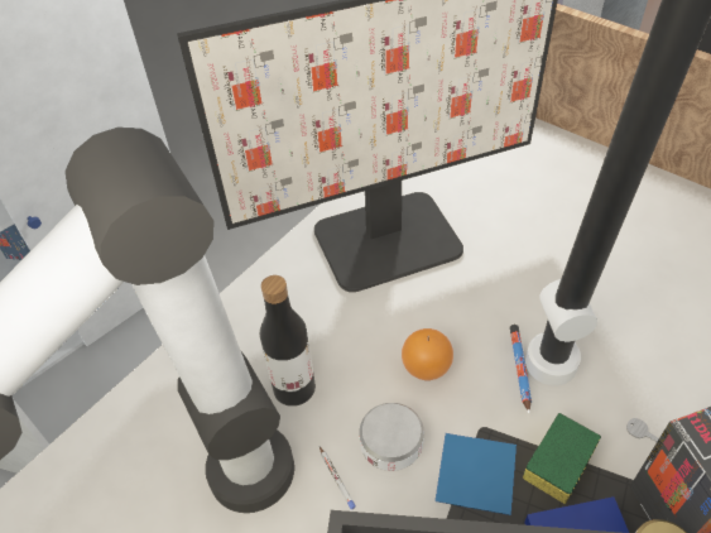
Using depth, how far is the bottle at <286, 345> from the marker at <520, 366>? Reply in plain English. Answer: The 3D distance between the bottle at <286, 345> and the marker at <520, 366> comes to 13.6 inches.
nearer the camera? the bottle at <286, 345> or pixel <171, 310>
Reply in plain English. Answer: Of the two, the bottle at <286, 345> and pixel <171, 310>, the one nearest the camera is pixel <171, 310>.
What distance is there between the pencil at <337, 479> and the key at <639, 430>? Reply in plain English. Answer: Measured in 3D, the distance from the pencil at <337, 479> to the key at <639, 430> is 16.2 inches.
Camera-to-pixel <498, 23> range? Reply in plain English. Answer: The z-distance from the camera to pixel <498, 23> is 36.6 inches.
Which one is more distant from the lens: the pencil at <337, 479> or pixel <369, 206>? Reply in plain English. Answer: Measured from the camera, the farther of the pencil at <337, 479> and pixel <369, 206> is pixel <369, 206>.
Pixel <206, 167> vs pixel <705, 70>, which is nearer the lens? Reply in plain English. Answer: Looking at pixel <206, 167> and pixel <705, 70>, what sits nearer the lens is pixel <705, 70>.
